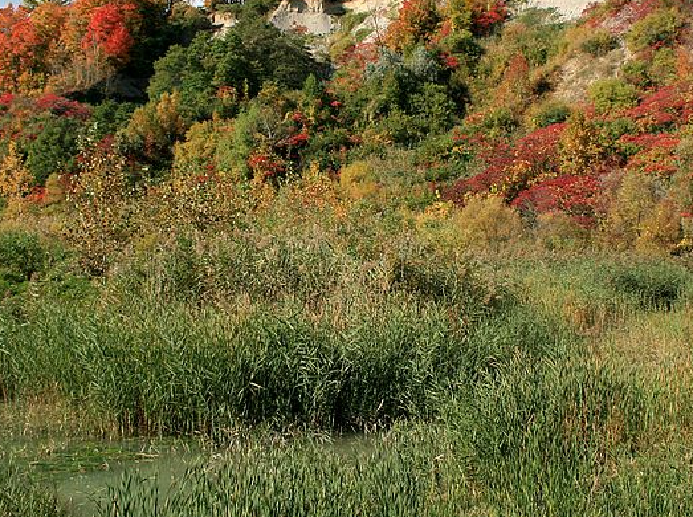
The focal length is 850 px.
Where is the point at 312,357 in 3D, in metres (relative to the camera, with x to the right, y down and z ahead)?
(-0.35, 0.99, 8.54)

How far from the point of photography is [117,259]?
1277 cm

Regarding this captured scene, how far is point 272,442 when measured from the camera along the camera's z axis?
20.7ft

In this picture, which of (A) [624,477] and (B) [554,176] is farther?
(B) [554,176]

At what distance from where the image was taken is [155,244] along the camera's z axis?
39.0 ft

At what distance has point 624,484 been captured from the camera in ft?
17.7

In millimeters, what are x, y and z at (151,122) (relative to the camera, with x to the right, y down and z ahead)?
(-8783, -6127, 38185)

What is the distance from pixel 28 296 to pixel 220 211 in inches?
142

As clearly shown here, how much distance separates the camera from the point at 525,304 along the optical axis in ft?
41.7

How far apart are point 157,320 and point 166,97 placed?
3218cm

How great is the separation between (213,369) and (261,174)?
24.1 m

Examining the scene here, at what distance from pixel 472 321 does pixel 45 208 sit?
80.2 ft

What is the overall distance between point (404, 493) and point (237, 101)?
36138 millimetres

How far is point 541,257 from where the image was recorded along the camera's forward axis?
1960 centimetres

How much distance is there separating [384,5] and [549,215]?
30.0 m

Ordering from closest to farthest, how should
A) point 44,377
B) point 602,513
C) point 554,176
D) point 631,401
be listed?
1. point 602,513
2. point 631,401
3. point 44,377
4. point 554,176

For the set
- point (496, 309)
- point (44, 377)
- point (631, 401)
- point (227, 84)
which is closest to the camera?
point (631, 401)

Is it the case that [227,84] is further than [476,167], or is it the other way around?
[227,84]

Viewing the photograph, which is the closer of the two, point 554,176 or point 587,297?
point 587,297

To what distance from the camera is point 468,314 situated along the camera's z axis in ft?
37.2

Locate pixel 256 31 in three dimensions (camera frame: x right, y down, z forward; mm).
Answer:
(-4501, -11358, 42241)

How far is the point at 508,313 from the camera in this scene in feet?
38.7

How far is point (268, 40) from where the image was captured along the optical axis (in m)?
42.1
